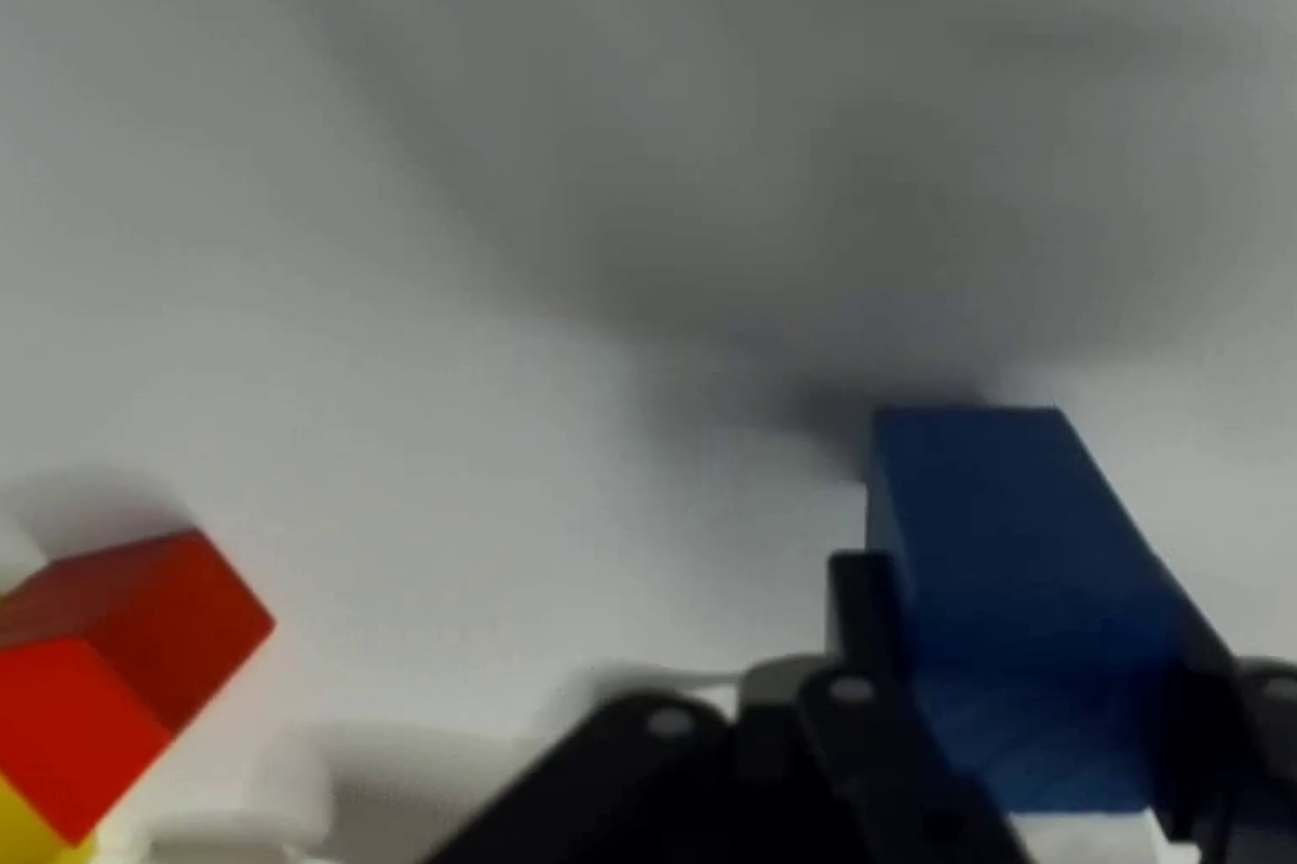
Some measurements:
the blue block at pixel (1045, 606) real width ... 0.033 metres
